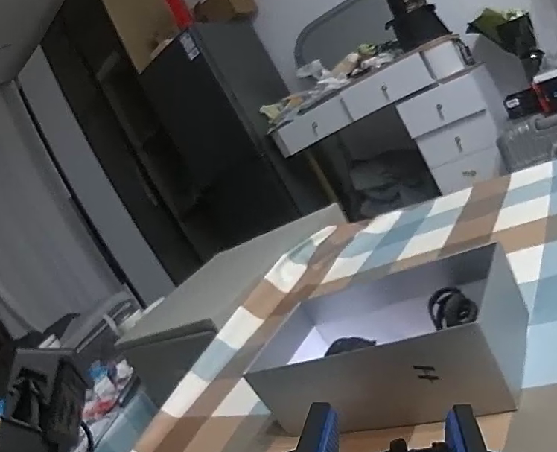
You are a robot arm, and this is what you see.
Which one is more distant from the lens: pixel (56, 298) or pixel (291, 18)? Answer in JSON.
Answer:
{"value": "pixel (56, 298)"}
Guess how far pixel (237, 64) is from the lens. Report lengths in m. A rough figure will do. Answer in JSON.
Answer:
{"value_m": 2.3}
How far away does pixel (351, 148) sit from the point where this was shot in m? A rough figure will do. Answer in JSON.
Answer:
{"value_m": 2.5}
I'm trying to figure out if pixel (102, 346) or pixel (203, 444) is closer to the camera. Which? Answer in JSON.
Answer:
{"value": "pixel (203, 444)"}
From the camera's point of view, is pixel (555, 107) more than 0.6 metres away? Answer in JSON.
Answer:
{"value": true}
